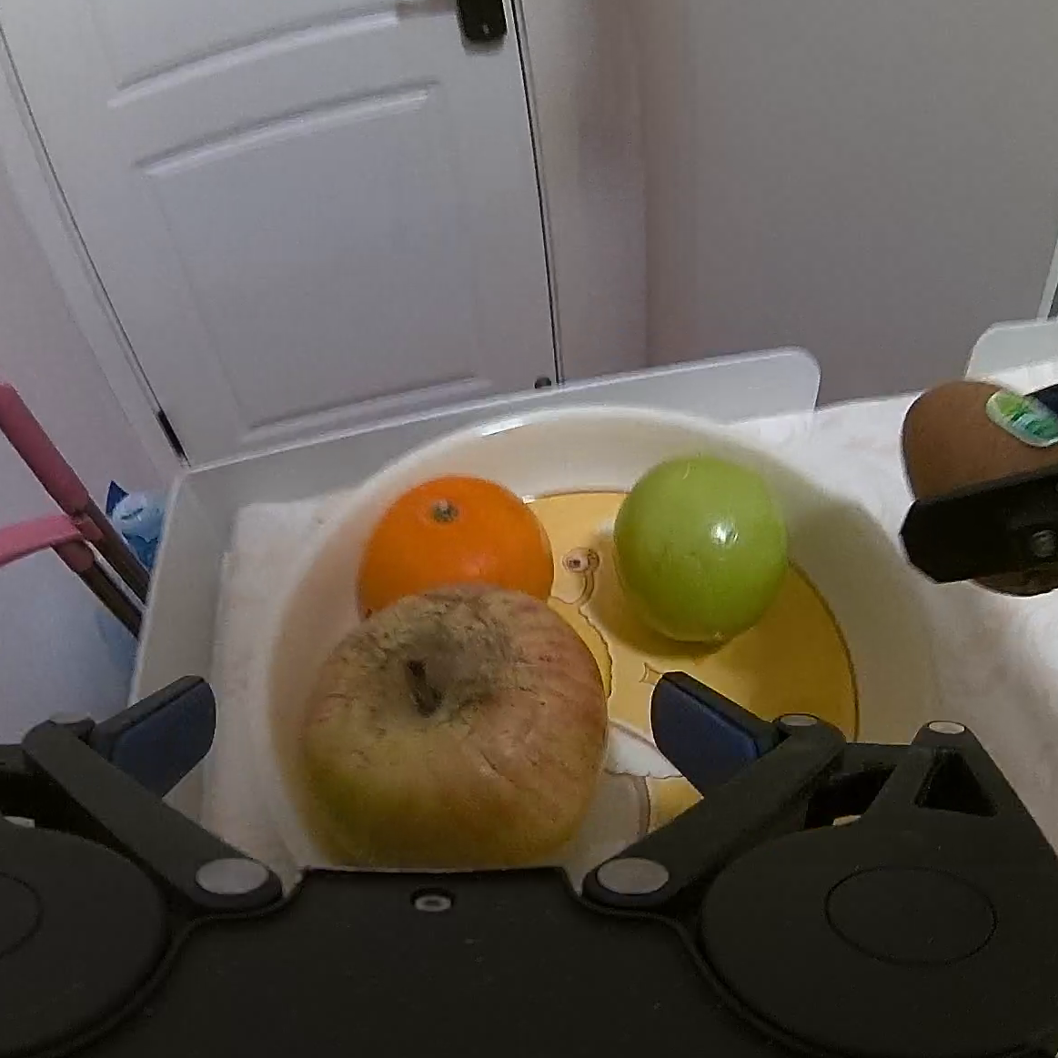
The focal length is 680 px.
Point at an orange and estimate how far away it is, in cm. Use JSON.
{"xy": [454, 539], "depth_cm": 19.1}
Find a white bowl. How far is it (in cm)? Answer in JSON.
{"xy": [889, 589], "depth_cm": 17.2}
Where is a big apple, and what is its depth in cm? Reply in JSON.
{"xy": [454, 740], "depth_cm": 12.7}
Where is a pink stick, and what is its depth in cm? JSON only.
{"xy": [34, 458], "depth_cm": 33.8}
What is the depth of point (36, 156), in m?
0.812
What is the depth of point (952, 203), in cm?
38.1
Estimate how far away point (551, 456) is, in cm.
24.8
